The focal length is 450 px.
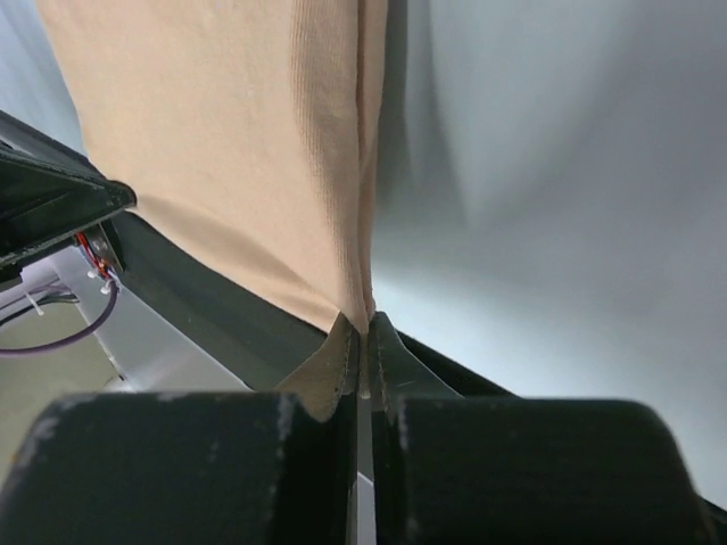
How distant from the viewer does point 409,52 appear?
0.135 meters

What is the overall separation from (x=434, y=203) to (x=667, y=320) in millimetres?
79

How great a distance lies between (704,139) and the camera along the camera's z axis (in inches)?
3.90

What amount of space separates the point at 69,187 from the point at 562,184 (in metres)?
0.292

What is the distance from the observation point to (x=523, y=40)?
0.113 m

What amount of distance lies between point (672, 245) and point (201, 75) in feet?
0.668

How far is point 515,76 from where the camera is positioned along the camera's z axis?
4.68 inches

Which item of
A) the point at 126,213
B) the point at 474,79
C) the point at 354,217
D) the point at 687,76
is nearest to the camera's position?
the point at 687,76

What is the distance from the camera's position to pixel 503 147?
0.131 meters

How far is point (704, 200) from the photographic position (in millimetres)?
105

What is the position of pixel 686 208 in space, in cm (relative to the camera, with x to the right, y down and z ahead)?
(8.0, -1.6, 10.8)

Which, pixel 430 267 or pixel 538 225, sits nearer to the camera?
pixel 538 225

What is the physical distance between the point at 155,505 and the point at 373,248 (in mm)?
157

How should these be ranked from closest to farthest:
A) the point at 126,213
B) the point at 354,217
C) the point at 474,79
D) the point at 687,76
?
the point at 687,76 → the point at 474,79 → the point at 354,217 → the point at 126,213

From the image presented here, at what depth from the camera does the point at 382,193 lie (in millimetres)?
171

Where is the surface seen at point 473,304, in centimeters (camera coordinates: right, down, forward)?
(4.1, 1.3, 16.8)

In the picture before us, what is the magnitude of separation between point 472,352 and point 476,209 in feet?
0.208

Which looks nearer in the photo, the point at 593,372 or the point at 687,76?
the point at 687,76

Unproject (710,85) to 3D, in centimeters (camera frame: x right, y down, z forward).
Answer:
(7.4, -4.0, 9.4)

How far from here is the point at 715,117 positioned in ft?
0.316

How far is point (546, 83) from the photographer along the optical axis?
115 mm

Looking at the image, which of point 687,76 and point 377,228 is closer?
point 687,76
